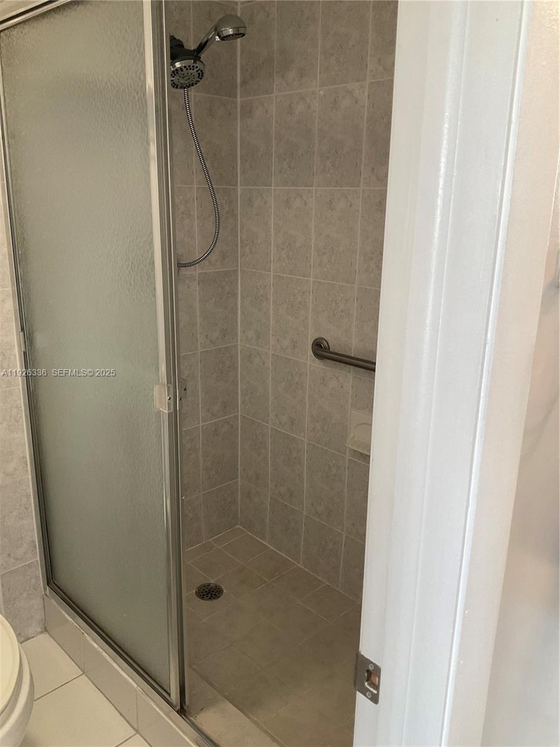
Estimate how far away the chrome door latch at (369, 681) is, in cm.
74.3
